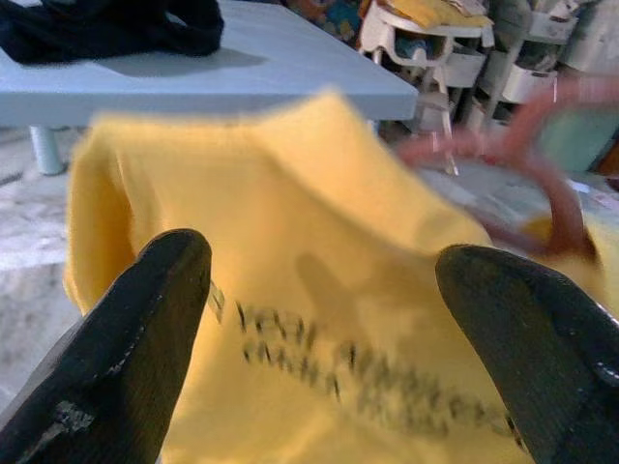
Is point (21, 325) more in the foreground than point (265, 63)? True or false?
false
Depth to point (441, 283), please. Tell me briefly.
10.1 cm.
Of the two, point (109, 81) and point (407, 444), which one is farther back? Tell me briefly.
Looks like point (109, 81).
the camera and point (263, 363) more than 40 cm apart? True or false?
false
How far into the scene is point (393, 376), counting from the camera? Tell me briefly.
Close to 15.7 cm.
